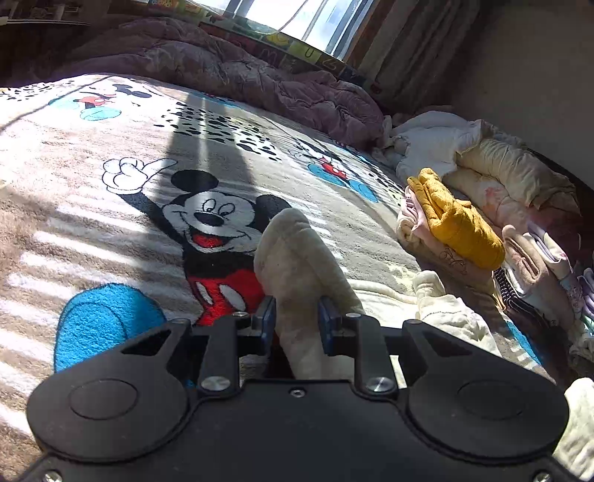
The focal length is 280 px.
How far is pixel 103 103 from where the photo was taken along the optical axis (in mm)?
434

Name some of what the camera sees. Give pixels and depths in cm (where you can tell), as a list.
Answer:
- knobbly mustard-yellow folded knit (457, 219): 38.5 cm
- soft cream fleece garment (297, 260)
- plush brown cartoon-mouse blanket (111, 223): 19.6 cm

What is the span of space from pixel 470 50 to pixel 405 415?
229.9 centimetres

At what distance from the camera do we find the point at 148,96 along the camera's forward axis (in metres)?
0.60

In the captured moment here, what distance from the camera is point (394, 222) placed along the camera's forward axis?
0.53m

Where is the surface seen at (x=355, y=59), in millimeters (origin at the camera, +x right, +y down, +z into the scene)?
(349, -1100, 1415)

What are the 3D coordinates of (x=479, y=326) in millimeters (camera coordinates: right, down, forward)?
(168, 81, 209)

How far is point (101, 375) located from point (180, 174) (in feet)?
1.03

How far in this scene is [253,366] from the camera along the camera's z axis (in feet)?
0.50

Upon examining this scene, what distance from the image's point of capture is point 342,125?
1227mm

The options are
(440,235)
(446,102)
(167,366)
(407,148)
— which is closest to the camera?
(167,366)

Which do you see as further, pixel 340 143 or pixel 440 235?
pixel 340 143

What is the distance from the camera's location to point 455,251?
1.396 feet

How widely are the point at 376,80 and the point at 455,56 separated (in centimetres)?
68.4

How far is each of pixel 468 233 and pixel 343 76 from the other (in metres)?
1.41

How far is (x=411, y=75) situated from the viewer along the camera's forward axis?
147.2cm

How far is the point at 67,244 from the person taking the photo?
152mm

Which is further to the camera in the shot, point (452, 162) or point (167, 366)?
point (452, 162)
